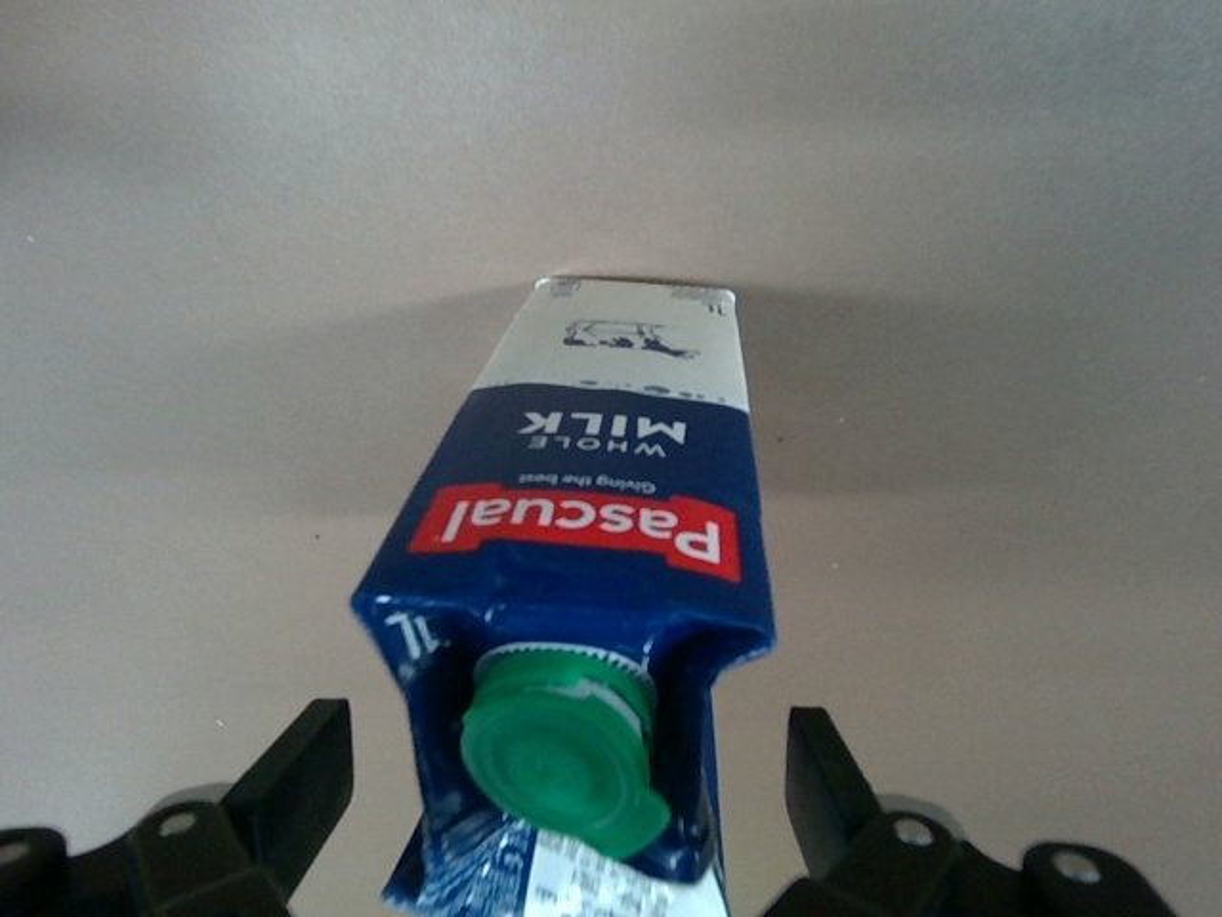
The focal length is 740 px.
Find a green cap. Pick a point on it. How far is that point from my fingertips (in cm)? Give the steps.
Where the fingertips would meet: at (570, 746), depth ≈ 16.4 cm
Green cap: at (558, 725), depth ≈ 11.2 cm
Ahead = object depth - fingertip depth = 11.2 - 16.4 = -5.2 cm
Right of the fingertips ≈ 0.1 cm
Down from the fingertips ≈ -2.3 cm
Straight-line distance = sqrt(ahead^2 + right^2 + down^2) = sqrt((-5.2)^2 + 0.1^2 + (-2.3)^2) = 5.7 cm
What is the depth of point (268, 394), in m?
0.311
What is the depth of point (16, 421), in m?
0.325
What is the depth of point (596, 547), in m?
0.127
